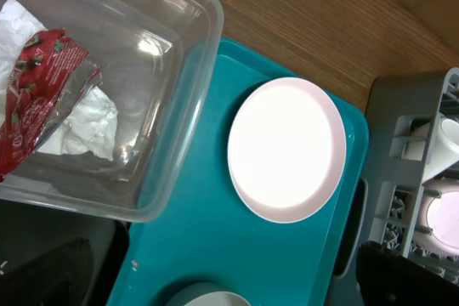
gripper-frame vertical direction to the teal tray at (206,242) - down
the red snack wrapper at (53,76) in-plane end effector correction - left by 13.3 centimetres; up by 3.3 centimetres
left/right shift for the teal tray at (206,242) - left by 2.4 centimetres
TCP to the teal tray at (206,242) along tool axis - 18.7 centimetres
